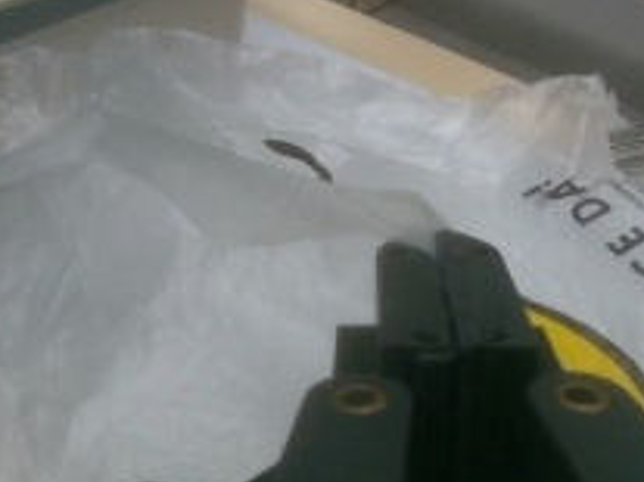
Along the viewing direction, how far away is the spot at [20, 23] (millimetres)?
287 millimetres

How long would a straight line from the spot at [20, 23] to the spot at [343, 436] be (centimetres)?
27.7 centimetres

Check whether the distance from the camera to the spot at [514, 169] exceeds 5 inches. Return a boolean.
True

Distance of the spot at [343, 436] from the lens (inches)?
2.6 inches

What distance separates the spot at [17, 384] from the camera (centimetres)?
26.1 centimetres

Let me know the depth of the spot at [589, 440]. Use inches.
2.4 inches

